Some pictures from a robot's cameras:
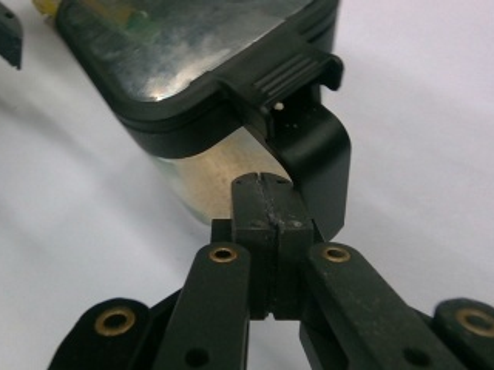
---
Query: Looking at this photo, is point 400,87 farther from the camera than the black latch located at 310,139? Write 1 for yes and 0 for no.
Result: 1
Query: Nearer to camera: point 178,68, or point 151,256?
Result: point 178,68
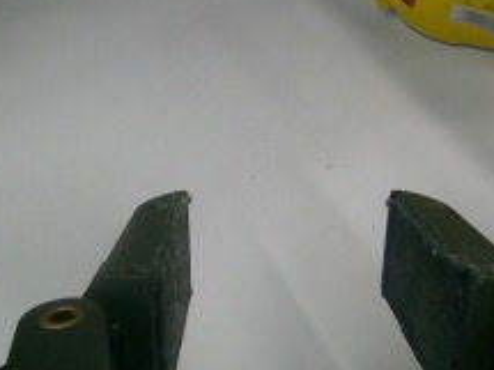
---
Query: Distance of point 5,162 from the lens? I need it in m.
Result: 0.218 m
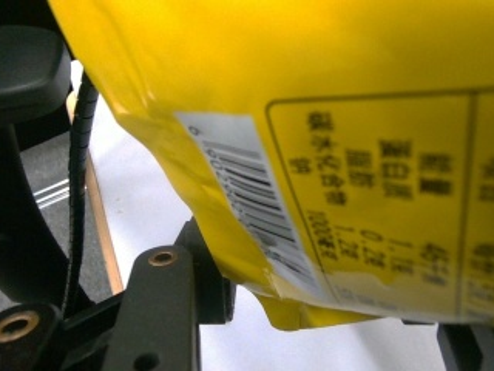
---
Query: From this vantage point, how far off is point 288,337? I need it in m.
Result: 0.150 m
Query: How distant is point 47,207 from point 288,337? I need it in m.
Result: 1.143 m
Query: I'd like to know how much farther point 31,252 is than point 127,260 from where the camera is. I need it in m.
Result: 0.126 m
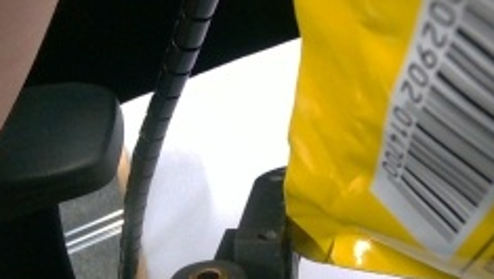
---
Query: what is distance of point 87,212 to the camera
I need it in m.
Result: 1.303 m
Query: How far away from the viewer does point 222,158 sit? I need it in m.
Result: 0.307 m
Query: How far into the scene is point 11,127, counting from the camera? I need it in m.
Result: 0.259 m
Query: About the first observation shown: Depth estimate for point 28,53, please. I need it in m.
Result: 0.243 m
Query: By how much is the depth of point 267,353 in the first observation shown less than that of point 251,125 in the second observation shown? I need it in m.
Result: 0.077 m
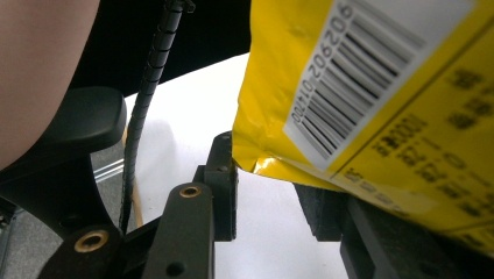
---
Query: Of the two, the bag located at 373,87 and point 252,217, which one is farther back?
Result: point 252,217
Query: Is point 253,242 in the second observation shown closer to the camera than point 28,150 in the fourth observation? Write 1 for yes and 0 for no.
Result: 1
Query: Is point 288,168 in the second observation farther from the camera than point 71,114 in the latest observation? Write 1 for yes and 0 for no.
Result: 0
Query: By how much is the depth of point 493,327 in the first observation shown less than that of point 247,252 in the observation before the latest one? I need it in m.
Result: 0.025 m
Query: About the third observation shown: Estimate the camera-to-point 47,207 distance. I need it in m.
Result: 1.100 m
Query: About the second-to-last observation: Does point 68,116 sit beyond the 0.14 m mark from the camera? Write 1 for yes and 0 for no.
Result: 1
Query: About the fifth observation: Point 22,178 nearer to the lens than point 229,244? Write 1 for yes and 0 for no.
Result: 0
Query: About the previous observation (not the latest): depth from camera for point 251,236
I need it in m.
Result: 0.082 m
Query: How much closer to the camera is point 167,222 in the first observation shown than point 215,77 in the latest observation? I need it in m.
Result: 0.198 m
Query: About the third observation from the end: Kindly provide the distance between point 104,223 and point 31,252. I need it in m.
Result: 0.154 m
